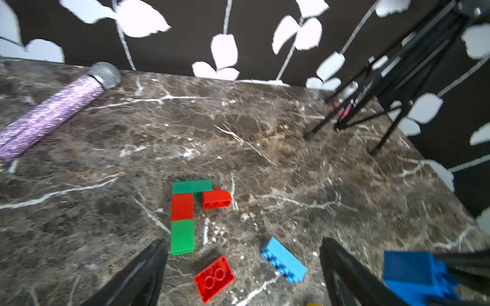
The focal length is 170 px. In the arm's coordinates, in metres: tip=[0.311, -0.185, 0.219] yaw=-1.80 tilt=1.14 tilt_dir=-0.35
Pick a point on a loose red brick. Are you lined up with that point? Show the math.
Loose red brick: pixel (215, 278)
Spot straight below the gripper: (206, 272)
Gap right in the image ≈ 0.013 m
Gap up in the image ≈ -0.006 m
Image right, in the arm's axes = (cos(yaw), sin(yaw)) = (cos(-1.80), sin(-1.80)) = (-0.227, -0.974)
Image up, in the arm's axes = (-sin(yaw), cos(yaw)) = (0.974, -0.227)
Move = gap right × image right + gap up × image up = 0.013 × (-0.227, -0.974) + (-0.006) × (0.974, -0.227) = (-0.009, -0.011) m
Target = tip + move = (0.311, -0.185) + (-0.009, -0.011) = (0.302, -0.196) m
Length of the move = √((-0.009)² + (-0.011)²) = 0.014 m
Lined up (within 0.02 m)? 0.014 < 0.02, so yes
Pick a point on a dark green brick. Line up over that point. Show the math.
Dark green brick: pixel (192, 185)
Spot straight below the gripper: (206, 272)
Gap right in the image ≈ -0.038 m
Gap up in the image ≈ 0.111 m
Image right, in the arm's axes = (cos(yaw), sin(yaw)) = (cos(-1.80), sin(-1.80)) = (-0.227, -0.974)
Image up, in the arm's axes = (-sin(yaw), cos(yaw)) = (0.974, -0.227)
Move = gap right × image right + gap up × image up = -0.038 × (-0.227, -0.974) + 0.111 × (0.974, -0.227) = (0.117, 0.012) m
Target = tip + move = (0.311, -0.185) + (0.117, 0.012) = (0.428, -0.173) m
Length of the move = √(0.117² + 0.012²) = 0.118 m
Already lined up (within 0.02 m)? 0.118 ≥ 0.02, so no
